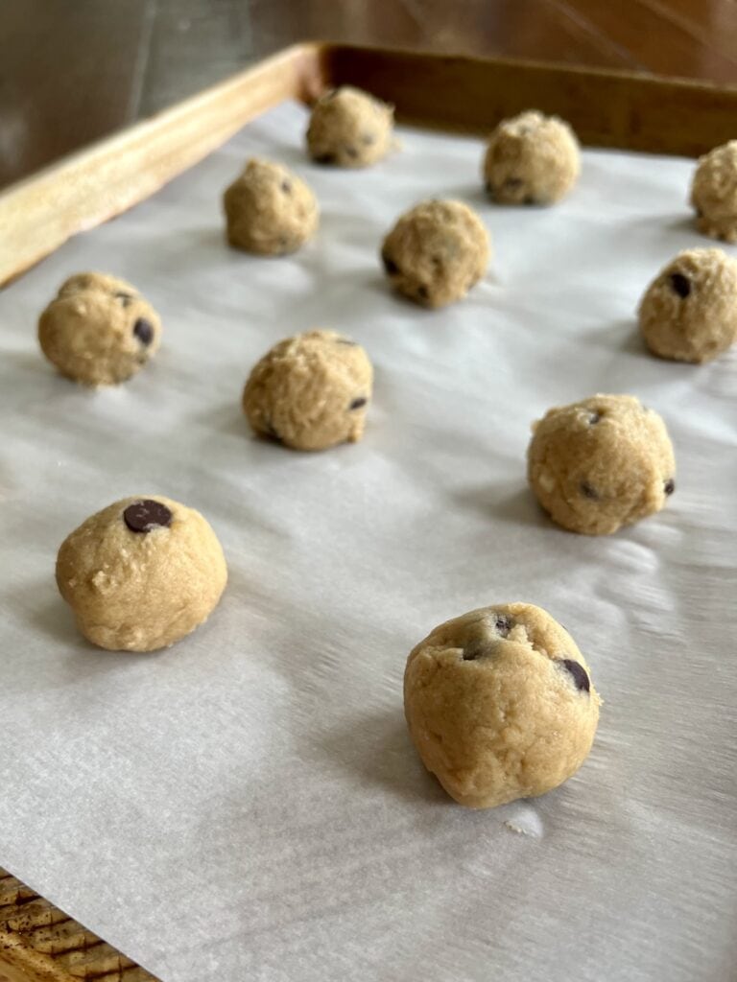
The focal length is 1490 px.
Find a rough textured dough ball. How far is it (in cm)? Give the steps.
Position in the image: (500, 704)
Endpoints: (488, 608), (512, 801)
Span in the image = sqrt((512 - 488)**2 + (801 - 608)**2) = 194 px
Real span ~ 3.8 cm
Distance = focal length * real span / span in the image = 1490 * 3.8 / 194 = 29.2 cm
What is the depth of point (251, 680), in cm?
31.9
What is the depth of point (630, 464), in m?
0.346
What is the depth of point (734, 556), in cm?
34.1
